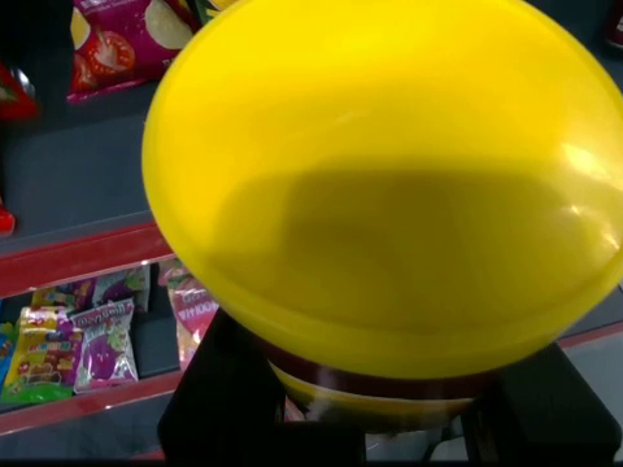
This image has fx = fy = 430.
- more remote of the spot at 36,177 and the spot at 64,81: spot at 64,81
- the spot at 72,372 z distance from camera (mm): 720
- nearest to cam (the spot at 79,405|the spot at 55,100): spot at 55,100
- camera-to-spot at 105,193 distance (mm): 394
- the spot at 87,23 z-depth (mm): 423
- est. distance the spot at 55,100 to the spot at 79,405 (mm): 505
